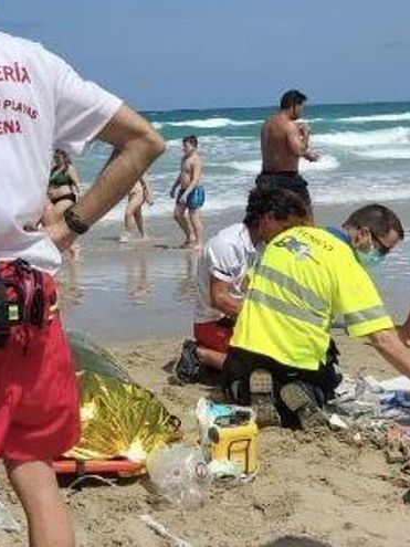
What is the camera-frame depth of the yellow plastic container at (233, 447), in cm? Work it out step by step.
Edge pixels: (238, 410), (238, 477)
Actual span across the view ≈ 26.0 cm
Apparent span = 477 − 410 = 67 px
Focal length ≈ 1210 px
Distance from the camera = focal length × actual span ÷ apparent span = 1210 × 26.0 ÷ 67 = 469.6 cm
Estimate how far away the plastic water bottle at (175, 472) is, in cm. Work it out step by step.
Edge pixels: (147, 476), (210, 476)
Actual span across the view ≈ 23.5 cm
Apparent span = 210 − 147 = 63 px
Distance from the camera = focal length × actual span ÷ apparent span = 1210 × 23.5 ÷ 63 = 451.3 cm
